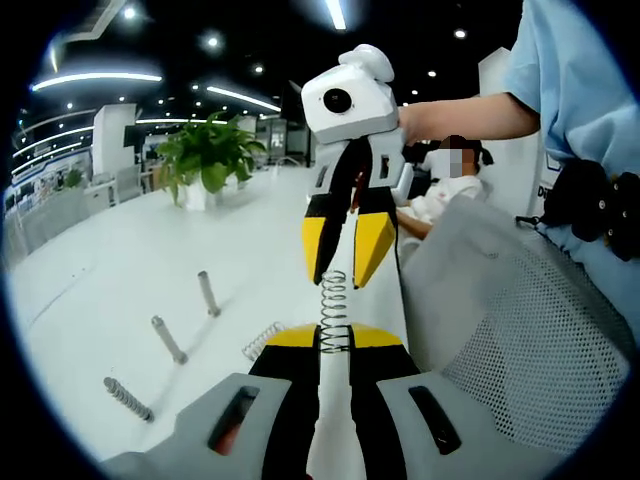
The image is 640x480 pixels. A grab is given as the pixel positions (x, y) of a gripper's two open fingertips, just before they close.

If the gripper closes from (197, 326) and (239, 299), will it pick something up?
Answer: No

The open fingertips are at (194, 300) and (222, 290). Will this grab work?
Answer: Yes

